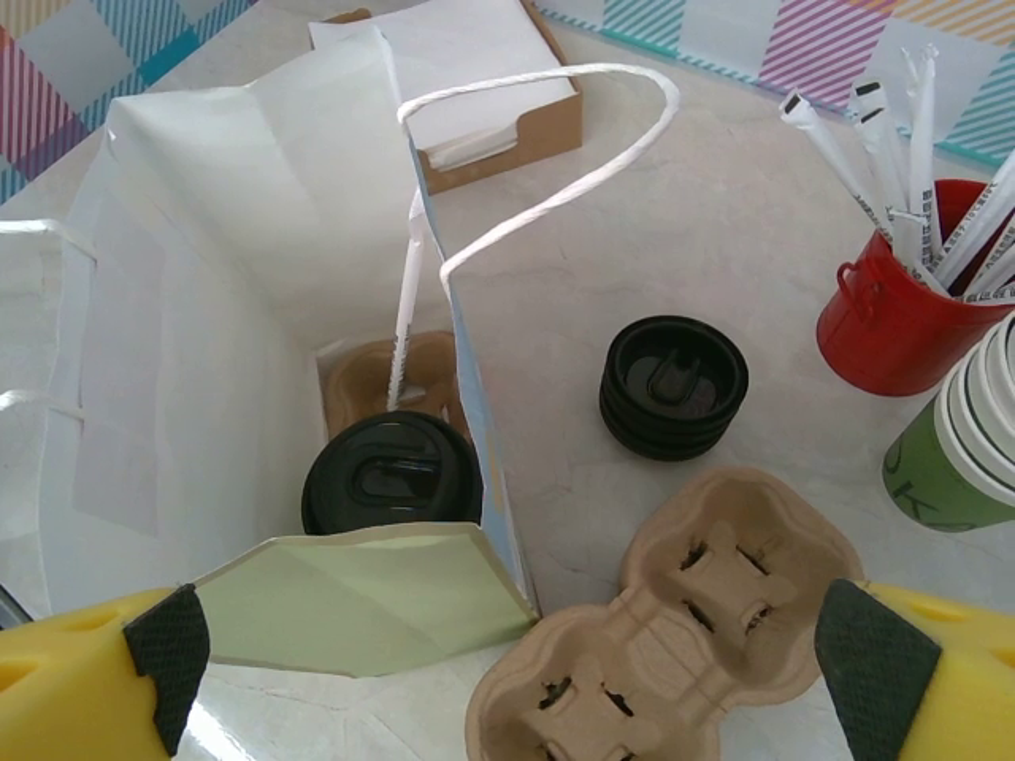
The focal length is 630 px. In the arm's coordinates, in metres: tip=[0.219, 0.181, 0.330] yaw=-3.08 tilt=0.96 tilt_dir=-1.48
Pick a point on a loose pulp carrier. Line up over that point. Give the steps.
Loose pulp carrier: at (682, 636)
Going straight down, the gripper lands at: (537, 692)
Offset right in the image ≈ 0.070 m
Offset up in the image ≈ 0.022 m
Image right, in the arm's axes = (cos(yaw), sin(yaw)) = (cos(-3.08), sin(-3.08)) = (-0.998, -0.062)
Image up, in the arm's axes = (-sin(yaw), cos(yaw)) = (0.062, -0.998)
Move = offset right × image right + offset up × image up = 0.070 × (-0.998, -0.062) + 0.022 × (0.062, -0.998) = (-0.068, -0.026) m
New position = tip + move = (0.219, 0.181) + (-0.068, -0.026) = (0.151, 0.155) m
Distance to move = √((-0.068)² + (-0.026)²) = 0.073 m
Lined up before the move (within 0.02 m)? 0.073 ≥ 0.02, so no
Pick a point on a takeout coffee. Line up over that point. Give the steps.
Takeout coffee: at (392, 473)
Going straight down, the gripper lands at: (537, 692)
Offset right in the image ≈ -0.065 m
Offset up in the image ≈ 0.093 m
Image right, in the arm's axes = (cos(yaw), sin(yaw)) = (cos(-3.08), sin(-3.08)) = (-0.998, -0.062)
Image up, in the arm's axes = (-sin(yaw), cos(yaw)) = (0.062, -0.998)
Move = offset right × image right + offset up × image up = -0.065 × (-0.998, -0.062) + 0.093 × (0.062, -0.998) = (0.071, -0.089) m
New position = tip + move = (0.219, 0.181) + (0.071, -0.089) = (0.290, 0.092) m
Distance to move = √(0.071² + (-0.089)²) = 0.114 m
Lined up before the move (within 0.02 m)? 0.114 ≥ 0.02, so no
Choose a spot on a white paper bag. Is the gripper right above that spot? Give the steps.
White paper bag: at (240, 238)
Going straight down, the gripper lands at: (537, 692)
Offset right in the image ≈ -0.142 m
Offset up in the image ≈ 0.204 m
Image right, in the arm's axes = (cos(yaw), sin(yaw)) = (cos(-3.08), sin(-3.08)) = (-0.998, -0.062)
Image up, in the arm's axes = (-sin(yaw), cos(yaw)) = (0.062, -0.998)
Move = offset right × image right + offset up × image up = -0.142 × (-0.998, -0.062) + 0.204 × (0.062, -0.998) = (0.154, -0.195) m
New position = tip + move = (0.219, 0.181) + (0.154, -0.195) = (0.373, -0.014) m
Distance to move = √(0.154² + (-0.195)²) = 0.248 m
Lined up (within 0.02 m)? 0.248 ≥ 0.02, so no
